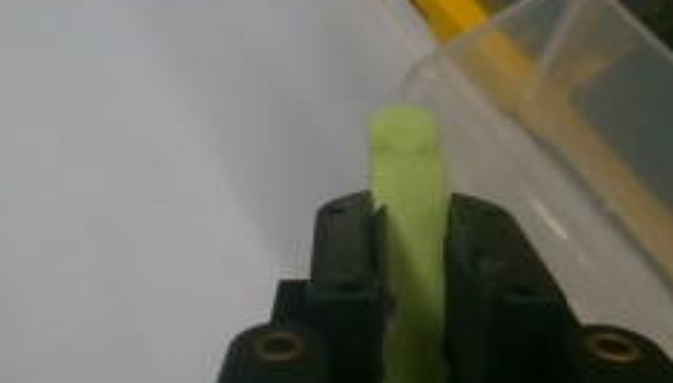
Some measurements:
### I want to know how far pixel (444, 76) is from pixel (409, 27). [millimeters]
The 3D distance between pixel (444, 76) and pixel (409, 27) comes to 153 mm.

### Tell me how far into the scene pixel (107, 220) sits, measured from the camera. [millimeters]
The z-distance from the camera to pixel (107, 220) is 266 mm.

### How far is pixel (217, 182) from where the picture was taken? [millimeters]
The distance from the camera to pixel (217, 182) is 276 mm.

### Pixel (559, 312) nearer to the lens than pixel (444, 76)? Answer yes or no.
yes

### Between pixel (404, 214) and pixel (355, 318), which is at greater depth?
From the camera's viewpoint, the farther of pixel (404, 214) and pixel (355, 318) is pixel (404, 214).

